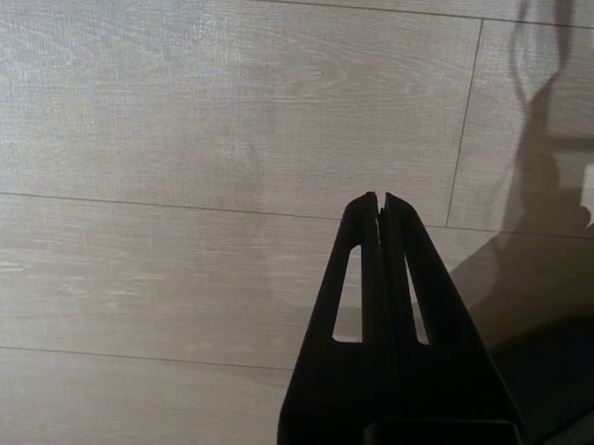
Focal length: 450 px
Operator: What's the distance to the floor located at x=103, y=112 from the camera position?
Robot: About 17.6 inches.
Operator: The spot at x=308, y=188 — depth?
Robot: 17.8 inches.
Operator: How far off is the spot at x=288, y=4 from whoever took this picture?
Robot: The spot at x=288, y=4 sits about 15.4 inches away.
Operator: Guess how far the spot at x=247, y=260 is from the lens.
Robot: 19.3 inches from the camera.
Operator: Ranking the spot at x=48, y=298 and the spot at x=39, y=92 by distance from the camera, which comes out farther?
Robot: the spot at x=48, y=298
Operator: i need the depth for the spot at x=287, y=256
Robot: Its depth is about 19.0 inches.
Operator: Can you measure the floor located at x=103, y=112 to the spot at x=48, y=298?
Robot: I get 9.2 inches.
